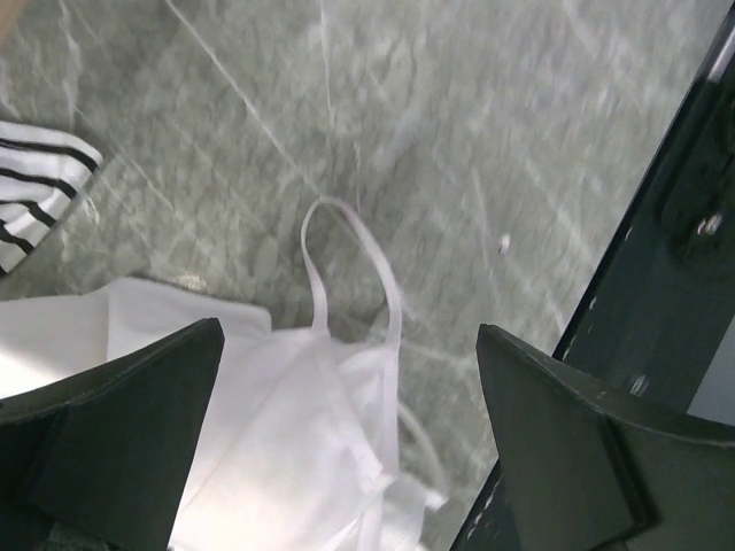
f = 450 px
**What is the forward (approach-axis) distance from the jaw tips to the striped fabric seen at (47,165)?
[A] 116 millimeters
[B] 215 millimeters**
[A]

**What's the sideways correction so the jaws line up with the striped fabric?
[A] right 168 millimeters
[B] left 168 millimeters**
[B]

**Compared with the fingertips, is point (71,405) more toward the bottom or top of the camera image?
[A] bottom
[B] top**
[A]

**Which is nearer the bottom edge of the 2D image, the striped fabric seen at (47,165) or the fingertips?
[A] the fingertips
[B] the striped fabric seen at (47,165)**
[A]

